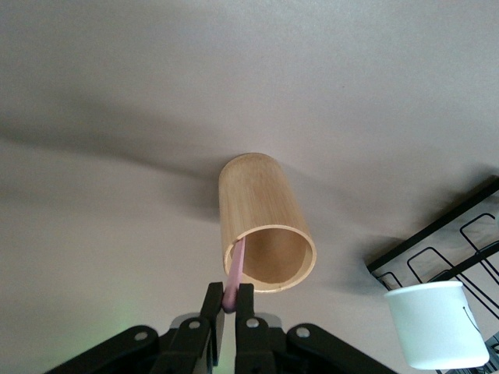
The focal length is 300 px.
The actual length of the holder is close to 142 mm.
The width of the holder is 72 mm.
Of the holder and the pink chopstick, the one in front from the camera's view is the pink chopstick.
